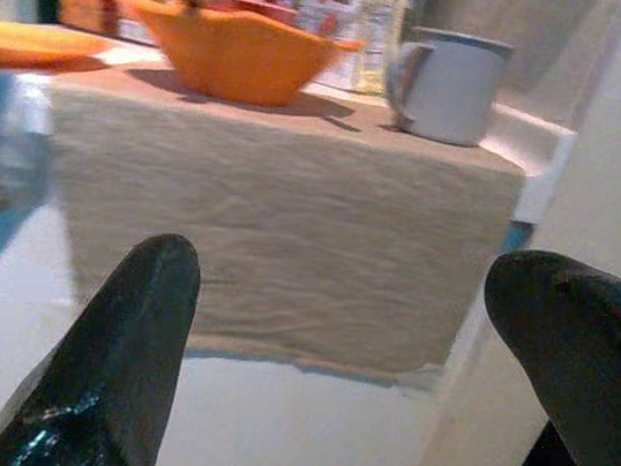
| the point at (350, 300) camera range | 380 mm |
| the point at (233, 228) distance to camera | 348 mm |
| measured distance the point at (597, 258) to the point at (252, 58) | 301 mm |
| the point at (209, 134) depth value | 315 mm |
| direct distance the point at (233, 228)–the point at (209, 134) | 72 mm |
